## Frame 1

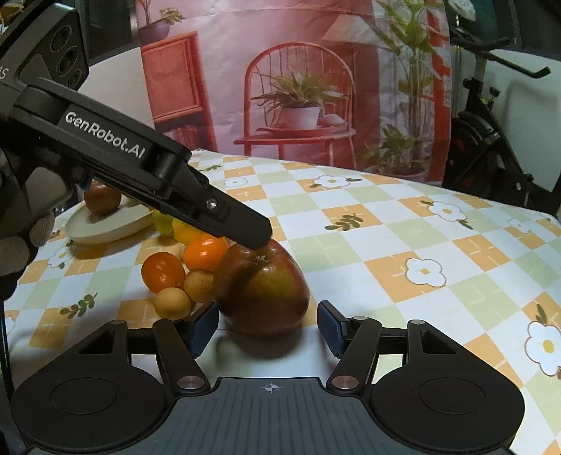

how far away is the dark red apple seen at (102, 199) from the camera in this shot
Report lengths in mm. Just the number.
348
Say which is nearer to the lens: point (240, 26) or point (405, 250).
point (405, 250)
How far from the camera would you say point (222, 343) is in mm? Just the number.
168
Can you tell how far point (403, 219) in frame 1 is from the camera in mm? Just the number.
274
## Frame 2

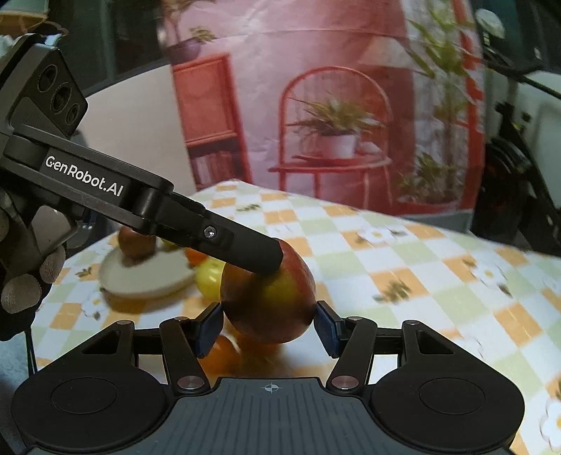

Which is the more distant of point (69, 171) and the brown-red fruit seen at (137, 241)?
brown-red fruit seen at (137, 241)
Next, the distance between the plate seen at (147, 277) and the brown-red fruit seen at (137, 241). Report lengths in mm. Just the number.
62
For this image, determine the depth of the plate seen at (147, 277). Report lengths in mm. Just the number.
341
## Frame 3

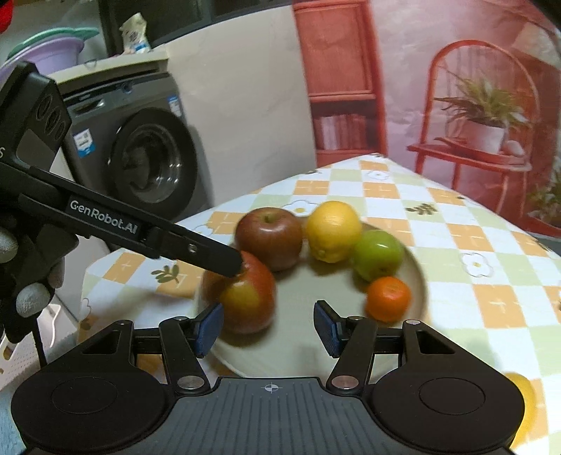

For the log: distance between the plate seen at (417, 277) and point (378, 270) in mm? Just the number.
36
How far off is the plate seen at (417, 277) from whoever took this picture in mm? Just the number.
194
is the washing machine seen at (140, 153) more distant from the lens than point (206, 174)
No.
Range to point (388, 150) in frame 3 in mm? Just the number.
653
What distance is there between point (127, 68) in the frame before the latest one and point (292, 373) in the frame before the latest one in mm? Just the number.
1544
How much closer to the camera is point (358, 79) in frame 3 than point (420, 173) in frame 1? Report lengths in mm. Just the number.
464
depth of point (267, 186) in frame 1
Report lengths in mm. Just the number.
396
